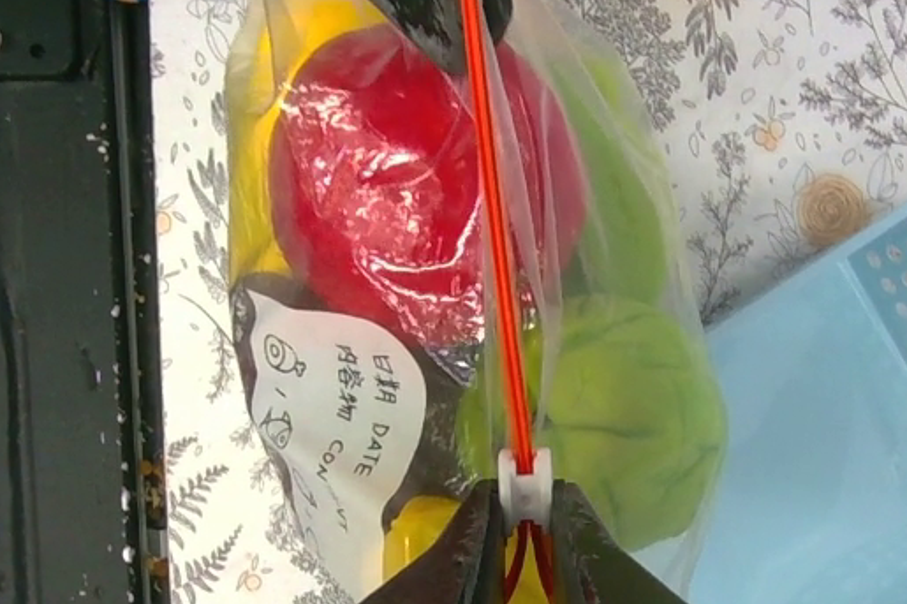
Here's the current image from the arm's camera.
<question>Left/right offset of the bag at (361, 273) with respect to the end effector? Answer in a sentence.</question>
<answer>The left/right gap between the gripper fingers and the bag at (361, 273) measures 3.5 centimeters to the left.</answer>
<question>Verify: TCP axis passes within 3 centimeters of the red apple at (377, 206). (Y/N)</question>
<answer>N</answer>
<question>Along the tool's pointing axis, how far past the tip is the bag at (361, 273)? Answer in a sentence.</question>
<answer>In the pointing direction, the distance still to close between the jaws and the bag at (361, 273) is 4.1 centimeters.</answer>
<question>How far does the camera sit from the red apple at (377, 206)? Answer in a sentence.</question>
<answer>The camera sees the red apple at (377, 206) at a depth of 15.6 centimeters.</answer>
